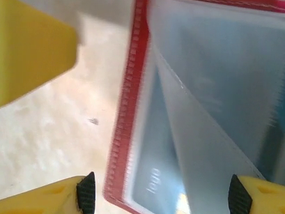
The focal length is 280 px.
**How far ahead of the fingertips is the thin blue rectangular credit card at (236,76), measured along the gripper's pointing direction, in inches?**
0.8

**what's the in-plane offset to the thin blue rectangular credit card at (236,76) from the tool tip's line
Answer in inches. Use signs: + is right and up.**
1.0, 1.3

